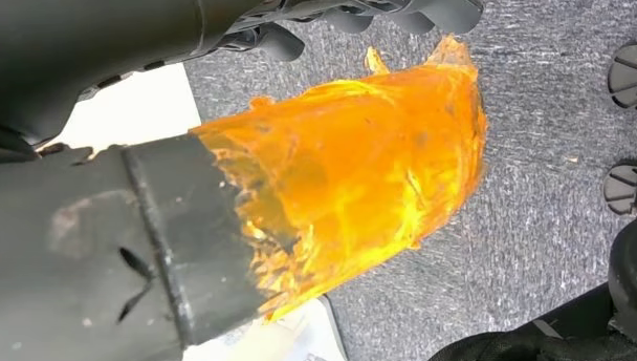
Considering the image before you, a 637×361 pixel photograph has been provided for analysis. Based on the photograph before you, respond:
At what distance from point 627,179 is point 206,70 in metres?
1.181

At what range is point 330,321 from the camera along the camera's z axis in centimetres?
165.9

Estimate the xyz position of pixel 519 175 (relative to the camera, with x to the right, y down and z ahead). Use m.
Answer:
(0.401, -0.010, 0.873)

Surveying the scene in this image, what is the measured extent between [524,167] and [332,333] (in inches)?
42.10

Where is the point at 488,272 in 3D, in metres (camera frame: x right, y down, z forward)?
(0.403, 0.216, 1.053)

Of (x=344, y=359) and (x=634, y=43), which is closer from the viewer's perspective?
(x=634, y=43)

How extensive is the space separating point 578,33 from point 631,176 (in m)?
0.256

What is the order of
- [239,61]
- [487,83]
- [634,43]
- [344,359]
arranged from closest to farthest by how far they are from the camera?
[634,43]
[487,83]
[239,61]
[344,359]

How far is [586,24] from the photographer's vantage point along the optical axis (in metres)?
0.664

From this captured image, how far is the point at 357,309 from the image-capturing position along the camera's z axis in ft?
4.988

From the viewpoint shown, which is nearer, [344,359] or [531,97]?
[531,97]

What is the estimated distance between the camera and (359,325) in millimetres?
1570

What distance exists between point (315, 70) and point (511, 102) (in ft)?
1.637

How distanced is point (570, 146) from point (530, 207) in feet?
0.539

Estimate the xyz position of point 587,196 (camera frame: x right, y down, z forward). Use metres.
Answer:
(0.497, 0.030, 0.799)

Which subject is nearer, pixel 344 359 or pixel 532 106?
pixel 532 106

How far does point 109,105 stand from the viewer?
145.9 cm

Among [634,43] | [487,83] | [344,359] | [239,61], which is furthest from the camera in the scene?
[344,359]

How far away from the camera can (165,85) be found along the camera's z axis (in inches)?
60.08

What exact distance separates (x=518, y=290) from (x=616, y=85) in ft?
1.767

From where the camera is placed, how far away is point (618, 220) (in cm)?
78.0

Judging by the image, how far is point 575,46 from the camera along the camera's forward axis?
69.1 centimetres

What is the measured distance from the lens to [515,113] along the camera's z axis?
81.5 cm
